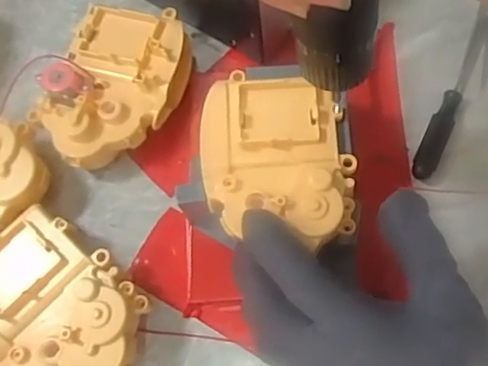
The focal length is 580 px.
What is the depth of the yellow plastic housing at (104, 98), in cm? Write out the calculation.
Opposite edges: (99, 5), (99, 169)
True size ≈ 9.7 cm
Size in pixels = 169 − 5 = 164 px
Distance from the camera = focal length × true size / size in pixels = 580 × 9.7 / 164 = 34.3 cm
